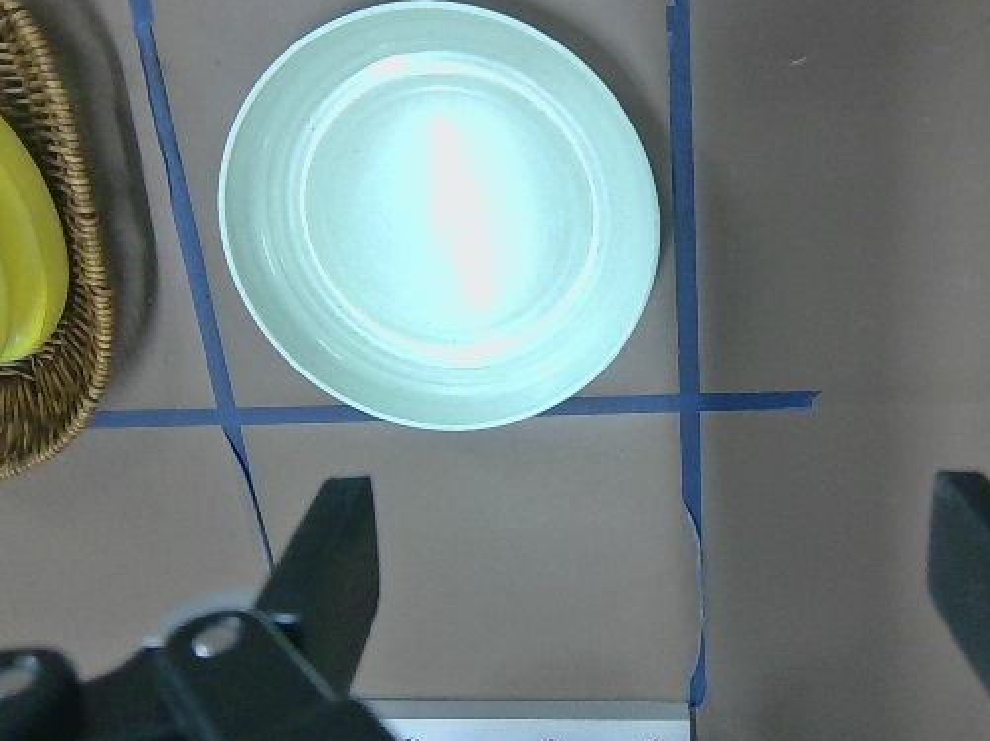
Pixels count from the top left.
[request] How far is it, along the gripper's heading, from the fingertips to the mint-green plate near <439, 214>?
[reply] Still 0.271 m.
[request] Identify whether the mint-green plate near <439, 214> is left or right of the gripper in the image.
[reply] Left, I think.
